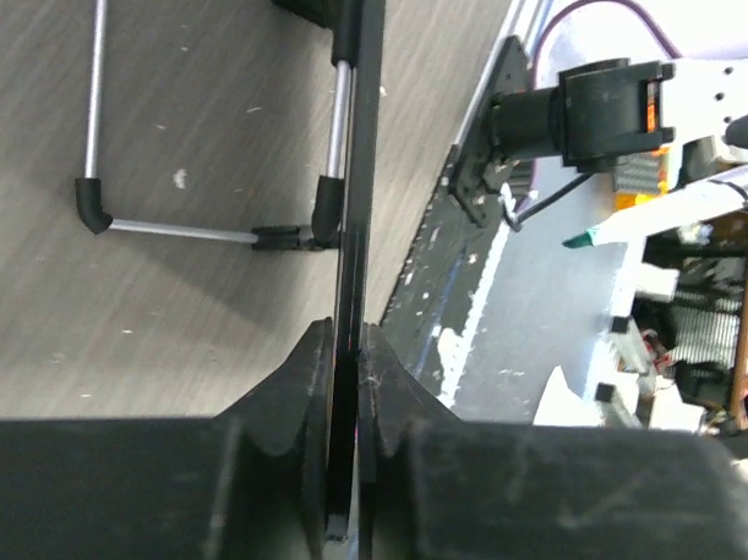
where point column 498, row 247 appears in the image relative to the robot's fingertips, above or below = above
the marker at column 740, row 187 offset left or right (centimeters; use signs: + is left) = -10.0
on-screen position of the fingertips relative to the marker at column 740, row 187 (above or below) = below
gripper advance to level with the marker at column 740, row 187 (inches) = 0.7
